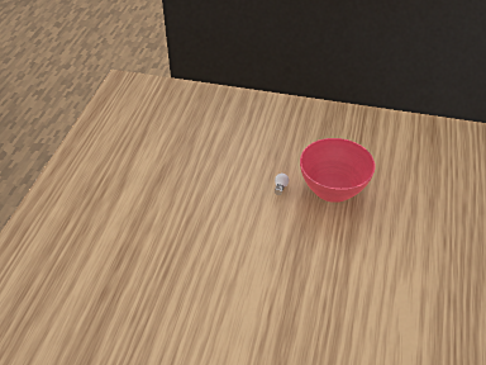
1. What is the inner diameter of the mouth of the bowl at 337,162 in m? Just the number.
0.100
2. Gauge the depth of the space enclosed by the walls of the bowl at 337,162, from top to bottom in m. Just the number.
0.048
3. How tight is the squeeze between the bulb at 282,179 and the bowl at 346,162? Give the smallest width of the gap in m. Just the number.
0.024
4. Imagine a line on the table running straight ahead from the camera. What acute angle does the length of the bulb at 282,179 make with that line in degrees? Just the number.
15
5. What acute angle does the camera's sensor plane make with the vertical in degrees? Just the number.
45
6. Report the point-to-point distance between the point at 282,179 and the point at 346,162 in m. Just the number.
0.100
